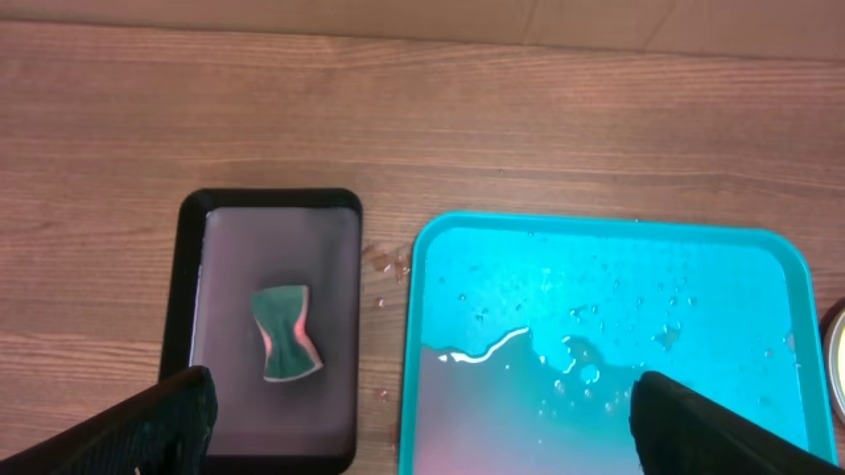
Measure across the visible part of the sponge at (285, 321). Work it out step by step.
Actual size ≈ 9.0 cm
Opposite edges: (279, 286), (295, 378)
Apparent size = √((295 - 279)² + (378 - 286)²) = 93 px
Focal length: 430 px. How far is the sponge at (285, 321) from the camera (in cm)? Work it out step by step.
Depth = focal length × actual size / apparent size = 430 × 9.0 / 93 = 41.6 cm
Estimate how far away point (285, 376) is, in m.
0.406
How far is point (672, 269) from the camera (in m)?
0.456
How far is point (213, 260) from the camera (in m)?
0.457
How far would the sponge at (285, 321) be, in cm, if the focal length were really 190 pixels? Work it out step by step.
Depth = focal length × actual size / apparent size = 190 × 9.0 / 93 = 18.4 cm
